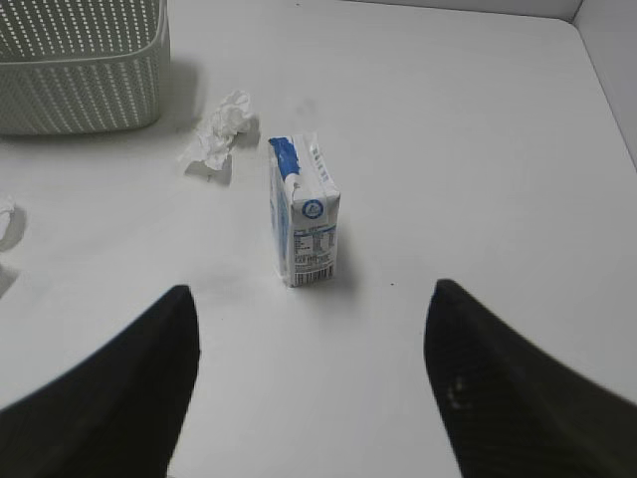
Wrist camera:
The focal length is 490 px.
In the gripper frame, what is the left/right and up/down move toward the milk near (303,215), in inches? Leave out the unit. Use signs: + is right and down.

(-0.2, 2.2)

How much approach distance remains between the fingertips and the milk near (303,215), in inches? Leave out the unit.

7.5

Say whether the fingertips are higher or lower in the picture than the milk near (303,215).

Lower

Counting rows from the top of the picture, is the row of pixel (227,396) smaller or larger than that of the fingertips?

Larger

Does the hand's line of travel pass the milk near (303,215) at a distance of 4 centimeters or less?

No

